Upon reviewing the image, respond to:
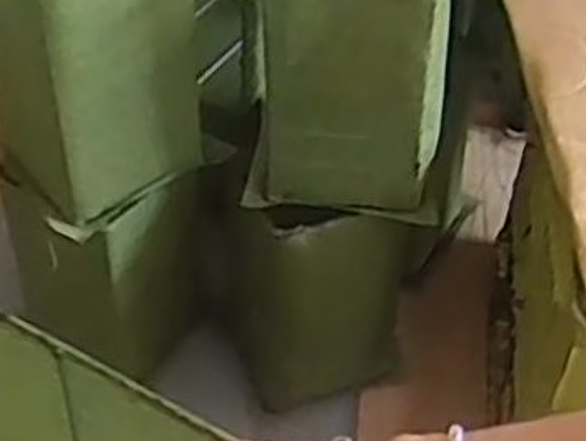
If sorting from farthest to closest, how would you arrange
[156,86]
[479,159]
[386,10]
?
[479,159], [156,86], [386,10]

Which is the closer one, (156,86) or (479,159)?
(156,86)

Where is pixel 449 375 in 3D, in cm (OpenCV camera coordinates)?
(17.2, 16.8, 117.4)

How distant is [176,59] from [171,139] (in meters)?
0.073

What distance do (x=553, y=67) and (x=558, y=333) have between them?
0.263 metres

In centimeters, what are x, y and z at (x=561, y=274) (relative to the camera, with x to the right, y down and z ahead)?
(21.1, 4.2, 83.9)

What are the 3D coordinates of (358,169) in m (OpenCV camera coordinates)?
(0.061, -0.047, 0.993)

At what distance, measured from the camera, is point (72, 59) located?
832 mm

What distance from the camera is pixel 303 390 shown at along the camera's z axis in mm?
1125

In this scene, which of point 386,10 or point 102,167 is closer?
point 386,10

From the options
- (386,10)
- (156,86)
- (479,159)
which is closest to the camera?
(386,10)

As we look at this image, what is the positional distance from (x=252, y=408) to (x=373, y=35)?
44.4 centimetres

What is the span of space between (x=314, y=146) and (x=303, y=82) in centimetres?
7.8

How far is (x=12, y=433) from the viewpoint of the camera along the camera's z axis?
30.30 inches

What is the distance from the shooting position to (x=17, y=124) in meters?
0.931

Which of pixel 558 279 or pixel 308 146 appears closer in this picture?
pixel 558 279

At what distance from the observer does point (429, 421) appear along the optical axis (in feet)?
3.757

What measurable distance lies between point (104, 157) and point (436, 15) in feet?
1.007

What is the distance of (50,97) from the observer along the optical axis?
87.0 centimetres

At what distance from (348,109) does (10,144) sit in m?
0.301

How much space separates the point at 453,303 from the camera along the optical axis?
1197 mm

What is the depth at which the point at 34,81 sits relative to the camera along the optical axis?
872 millimetres

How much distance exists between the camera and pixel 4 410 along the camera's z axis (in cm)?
75.2
